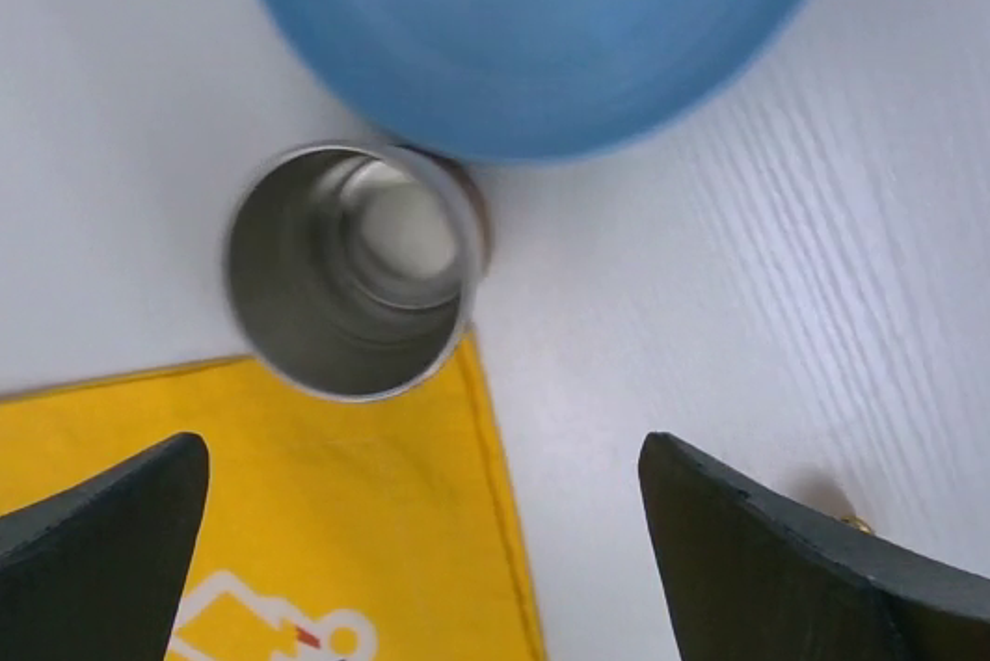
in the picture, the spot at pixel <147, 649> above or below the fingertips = below
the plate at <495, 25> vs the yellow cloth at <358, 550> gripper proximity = plate
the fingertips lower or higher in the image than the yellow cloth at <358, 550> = higher
